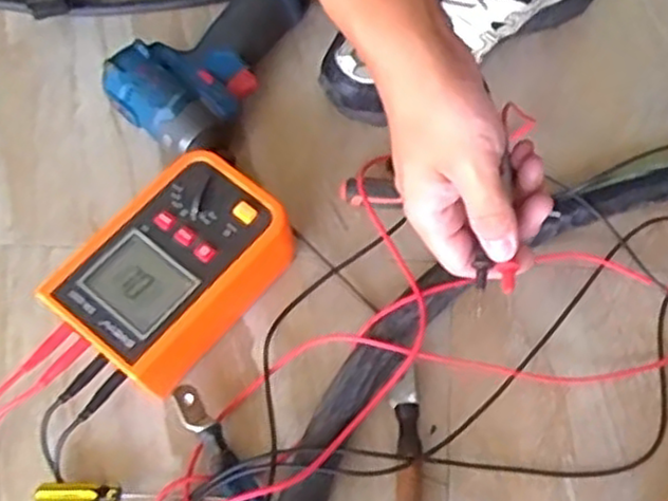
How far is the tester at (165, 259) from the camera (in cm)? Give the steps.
Edges: (253, 180), (96, 349)
Actual size ≈ 16.9 cm
Size in the image = √((253 − 96)² + (349 − 180)²) = 231 px
Focal length ≈ 740 px
Depth = focal length × actual size ÷ size in the image = 740 × 16.9 ÷ 231 = 54.1 cm
